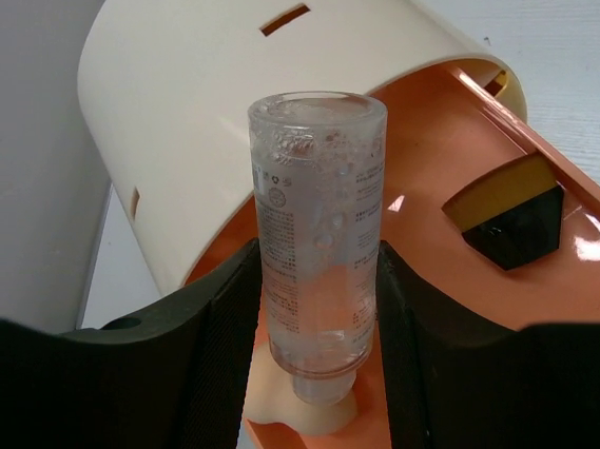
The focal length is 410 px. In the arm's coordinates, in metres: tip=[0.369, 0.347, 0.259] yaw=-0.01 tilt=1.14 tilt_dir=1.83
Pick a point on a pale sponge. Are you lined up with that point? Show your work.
Pale sponge: at (272, 403)
Spot straight below the gripper: (320, 250)
Gap right in the picture ≈ -0.048 m
Gap up in the picture ≈ -0.067 m
Picture right, in the arm's axes = (cos(yaw), sin(yaw)) = (cos(-0.01), sin(-0.01)) = (1.000, -0.010)
Picture up, in the arm's axes = (-sin(yaw), cos(yaw)) = (0.010, 1.000)
Move = gap right * picture right + gap up * picture up = -0.048 * (1.000, -0.010) + (-0.067) * (0.010, 1.000) = (-0.049, -0.067) m
Goal = tip + move = (0.369, 0.347) + (-0.049, -0.067) = (0.320, 0.280) m
Length of the move = sqrt((-0.049)^2 + (-0.067)^2) = 0.083 m
Lined up (within 0.02 m)? 0.083 >= 0.02, so no
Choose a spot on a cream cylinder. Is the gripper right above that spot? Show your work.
Cream cylinder: at (207, 30)
Spot straight below the gripper: (320, 250)
Gap right in the picture ≈ -0.054 m
Gap up in the picture ≈ 0.098 m
Picture right, in the arm's axes = (cos(yaw), sin(yaw)) = (cos(-0.01), sin(-0.01)) = (1.000, -0.010)
Picture up, in the arm's axes = (-sin(yaw), cos(yaw)) = (0.010, 1.000)
Move = gap right * picture right + gap up * picture up = -0.054 * (1.000, -0.010) + 0.098 * (0.010, 1.000) = (-0.053, 0.099) m
Goal = tip + move = (0.369, 0.347) + (-0.053, 0.099) = (0.316, 0.446) m
Length of the move = sqrt((-0.053)^2 + 0.099^2) = 0.112 m
Lined up (within 0.02 m)? 0.112 >= 0.02, so no
